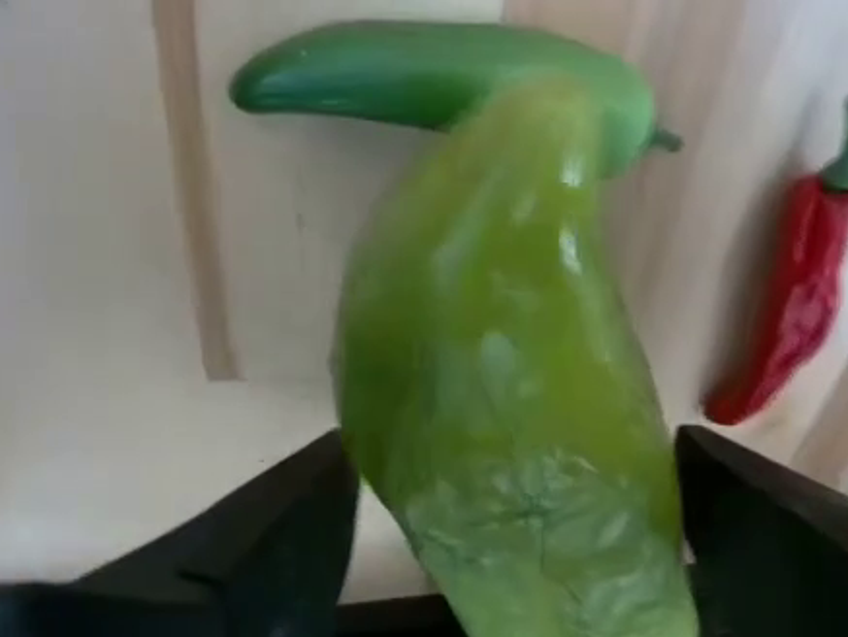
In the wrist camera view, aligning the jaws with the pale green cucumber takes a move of 0.005 m to the left and 0.026 m up.
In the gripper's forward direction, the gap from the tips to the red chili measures 0.009 m.
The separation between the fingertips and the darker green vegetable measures 0.064 m.
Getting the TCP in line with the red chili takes 0.048 m to the right and 0.027 m up.
